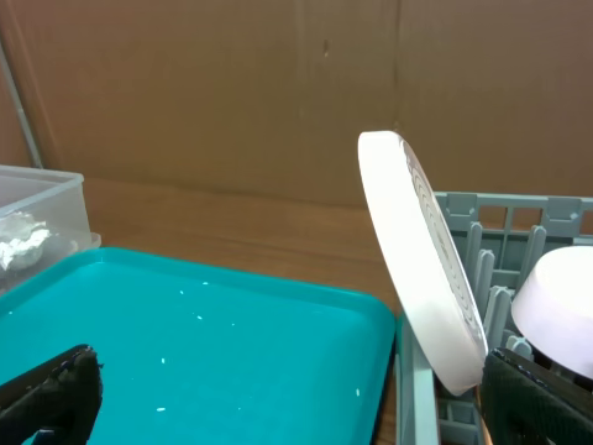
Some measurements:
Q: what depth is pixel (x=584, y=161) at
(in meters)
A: 0.512
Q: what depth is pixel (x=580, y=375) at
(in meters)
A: 0.268
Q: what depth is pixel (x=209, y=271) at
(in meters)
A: 0.469
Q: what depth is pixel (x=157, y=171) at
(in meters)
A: 0.806
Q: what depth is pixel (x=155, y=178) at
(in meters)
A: 0.818
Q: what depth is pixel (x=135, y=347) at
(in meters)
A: 0.370
